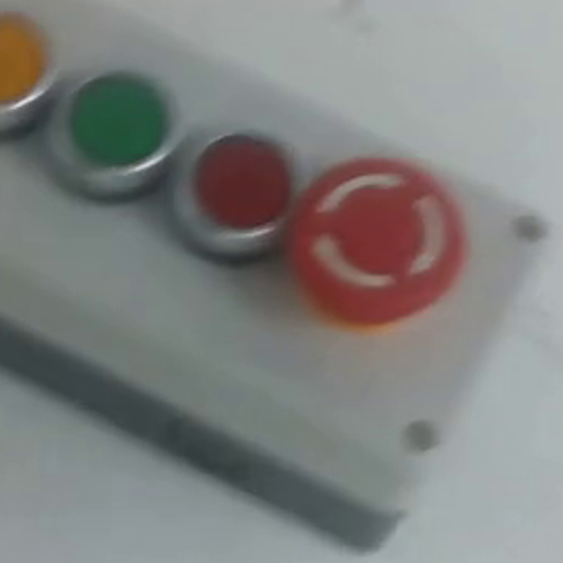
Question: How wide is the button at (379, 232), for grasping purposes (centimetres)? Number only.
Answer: 4.1

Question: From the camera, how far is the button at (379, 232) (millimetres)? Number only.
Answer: 304

